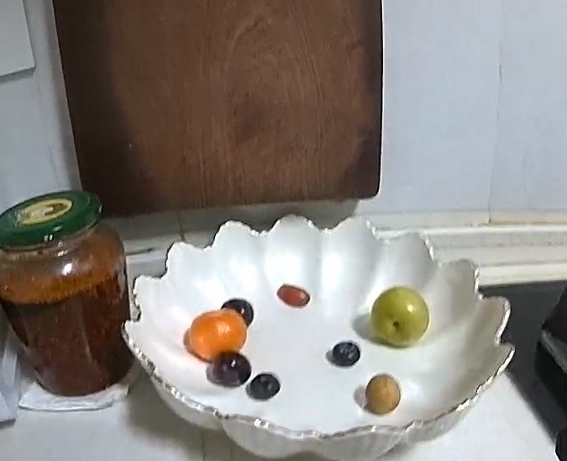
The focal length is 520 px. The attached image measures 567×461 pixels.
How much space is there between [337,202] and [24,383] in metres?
0.340

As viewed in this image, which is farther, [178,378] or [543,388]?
[543,388]

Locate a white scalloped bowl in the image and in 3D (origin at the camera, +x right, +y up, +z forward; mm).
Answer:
[458, 315], at (147, -63, 413)

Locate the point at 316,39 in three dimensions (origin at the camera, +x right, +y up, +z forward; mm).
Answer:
(32, 164, 422)

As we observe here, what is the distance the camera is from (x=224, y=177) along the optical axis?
45.6 centimetres

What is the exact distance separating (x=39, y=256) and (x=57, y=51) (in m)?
0.199

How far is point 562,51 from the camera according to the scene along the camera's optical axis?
1.628 feet

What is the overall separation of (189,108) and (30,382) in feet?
0.874

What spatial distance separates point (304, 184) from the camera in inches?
18.53

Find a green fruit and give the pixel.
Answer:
[401, 315]

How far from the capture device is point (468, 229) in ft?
1.830

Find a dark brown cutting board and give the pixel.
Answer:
(214, 3)

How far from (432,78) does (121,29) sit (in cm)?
28.9

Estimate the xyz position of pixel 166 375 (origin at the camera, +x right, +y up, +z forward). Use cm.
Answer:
(-8.0, -9.8, 33.7)

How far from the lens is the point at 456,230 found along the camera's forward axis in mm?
552

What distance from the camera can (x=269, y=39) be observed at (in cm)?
41.6

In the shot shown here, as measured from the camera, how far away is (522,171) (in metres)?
0.550

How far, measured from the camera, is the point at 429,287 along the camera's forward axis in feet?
1.474

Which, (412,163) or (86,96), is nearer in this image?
(86,96)

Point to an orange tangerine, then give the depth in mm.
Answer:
(218, 334), 382 mm

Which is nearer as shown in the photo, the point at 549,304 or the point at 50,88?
the point at 50,88
